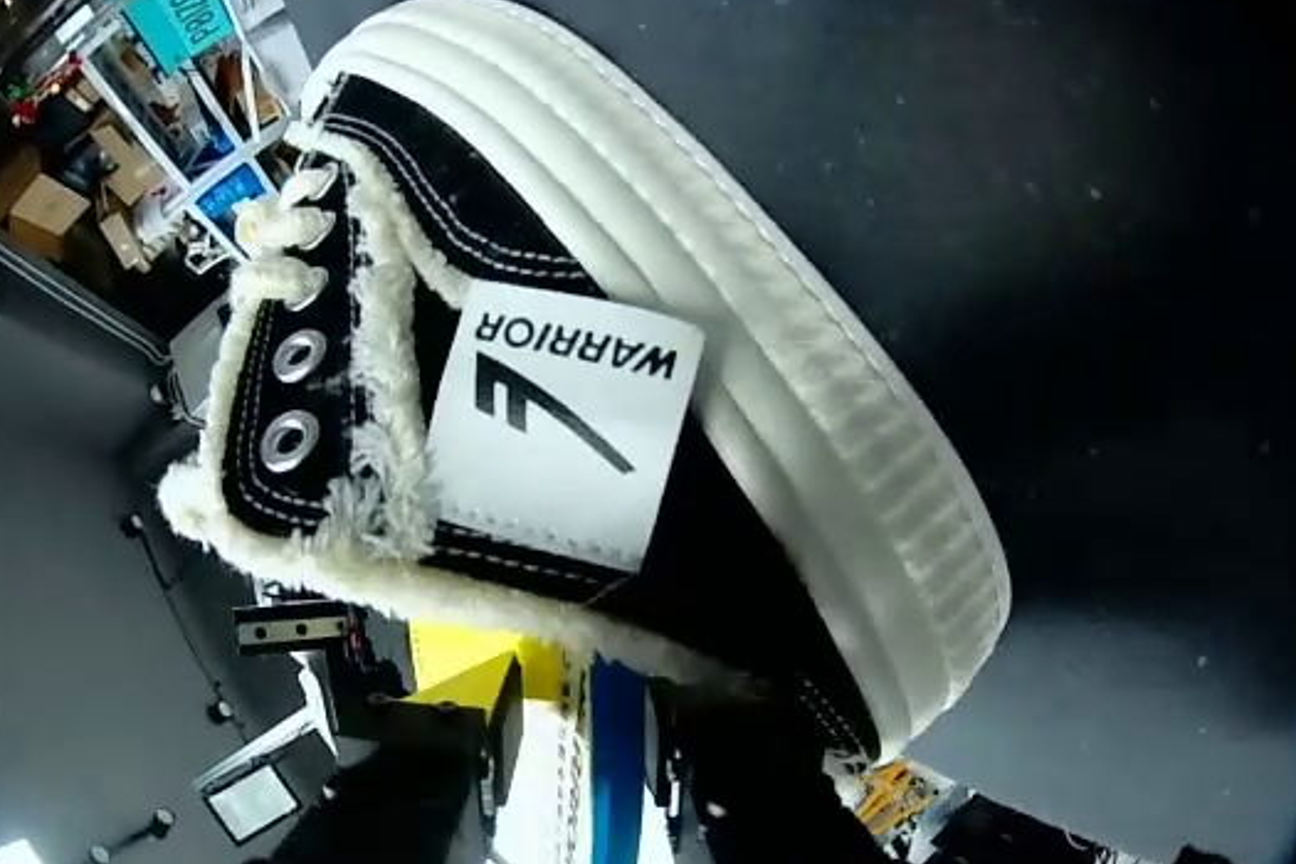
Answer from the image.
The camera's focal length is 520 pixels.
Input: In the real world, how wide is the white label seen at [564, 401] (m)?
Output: Approx. 0.034 m.
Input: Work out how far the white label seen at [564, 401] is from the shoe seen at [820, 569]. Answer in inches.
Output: Approx. 1.8 in.
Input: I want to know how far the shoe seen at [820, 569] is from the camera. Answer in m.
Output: Approx. 0.069 m.
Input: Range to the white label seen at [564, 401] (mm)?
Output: Approx. 69 mm.
